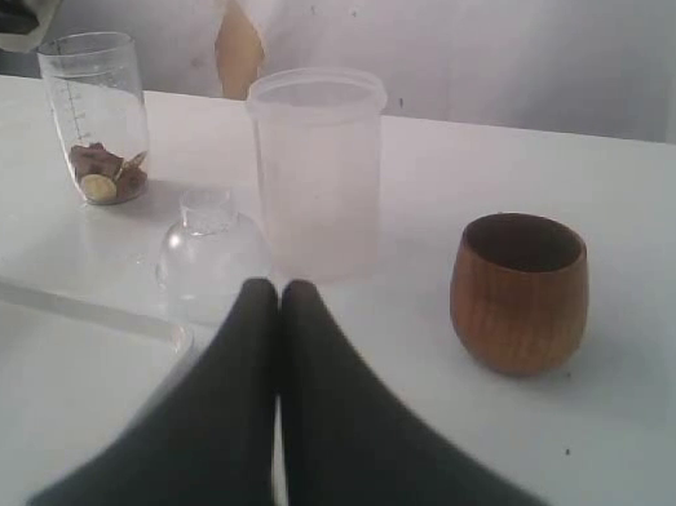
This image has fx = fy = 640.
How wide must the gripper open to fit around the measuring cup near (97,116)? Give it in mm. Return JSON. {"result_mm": 81}
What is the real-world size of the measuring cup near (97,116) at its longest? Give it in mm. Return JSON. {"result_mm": 160}
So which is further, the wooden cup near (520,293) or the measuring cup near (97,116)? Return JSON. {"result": "measuring cup"}
